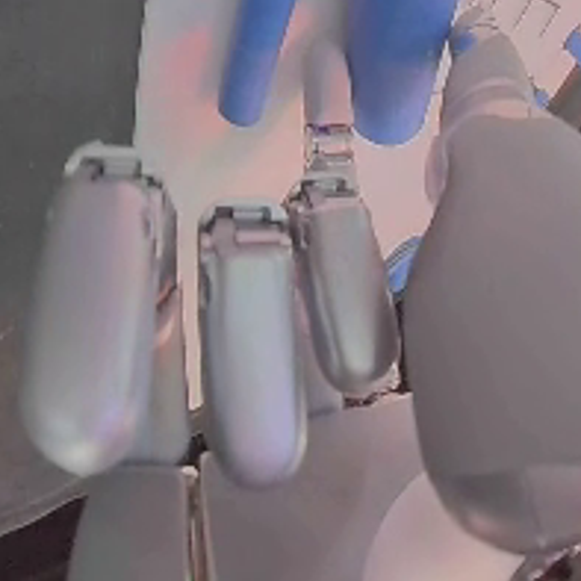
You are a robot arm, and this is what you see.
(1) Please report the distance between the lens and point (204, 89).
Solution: 0.114 metres
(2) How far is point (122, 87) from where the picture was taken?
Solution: 0.103 metres
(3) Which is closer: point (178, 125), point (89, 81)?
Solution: Point (89, 81)
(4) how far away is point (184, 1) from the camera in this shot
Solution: 0.089 metres
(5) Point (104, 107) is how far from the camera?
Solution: 0.105 metres
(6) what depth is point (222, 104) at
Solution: 0.108 metres
